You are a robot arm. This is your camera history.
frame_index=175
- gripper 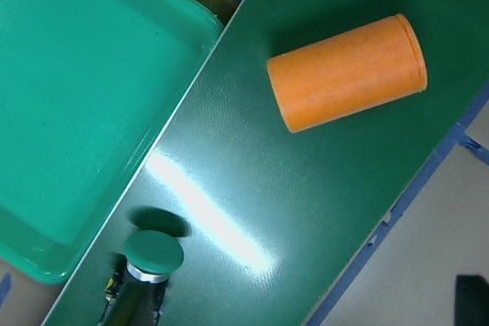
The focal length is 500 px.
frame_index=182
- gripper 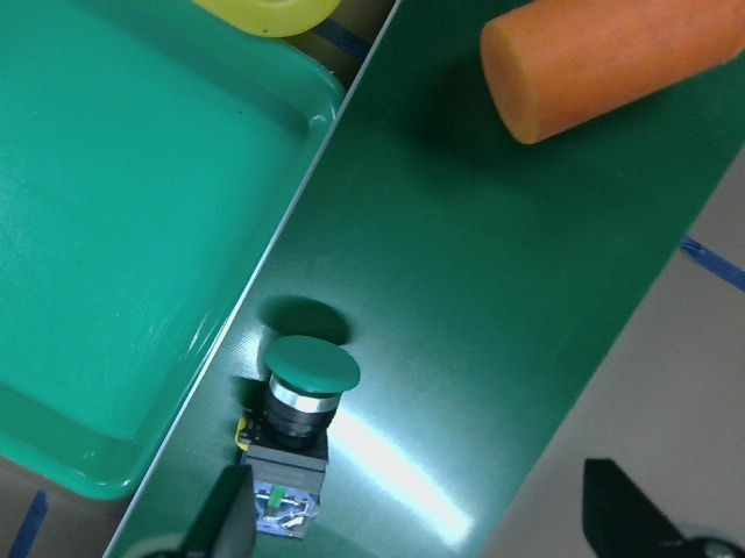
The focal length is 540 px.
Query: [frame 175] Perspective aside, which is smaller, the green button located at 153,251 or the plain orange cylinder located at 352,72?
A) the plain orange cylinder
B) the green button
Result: B
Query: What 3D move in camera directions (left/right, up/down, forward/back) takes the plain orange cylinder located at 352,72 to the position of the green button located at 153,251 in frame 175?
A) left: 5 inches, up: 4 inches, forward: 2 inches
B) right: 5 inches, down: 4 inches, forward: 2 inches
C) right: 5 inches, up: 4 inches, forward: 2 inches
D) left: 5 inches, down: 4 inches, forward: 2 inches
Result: D
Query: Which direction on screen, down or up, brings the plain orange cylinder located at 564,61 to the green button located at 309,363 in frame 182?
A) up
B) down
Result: B
